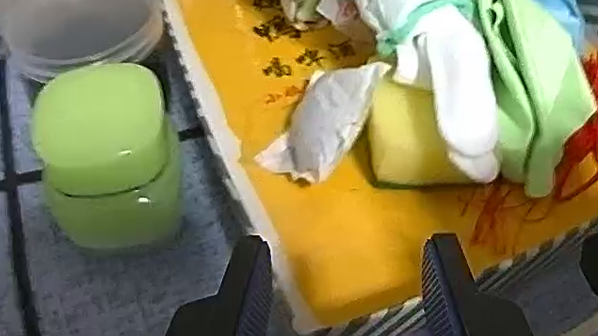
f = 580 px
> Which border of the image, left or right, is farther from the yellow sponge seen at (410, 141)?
left
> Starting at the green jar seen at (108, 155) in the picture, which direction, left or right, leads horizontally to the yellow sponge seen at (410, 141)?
right
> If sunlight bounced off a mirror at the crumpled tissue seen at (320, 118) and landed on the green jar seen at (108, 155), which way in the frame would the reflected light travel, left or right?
left
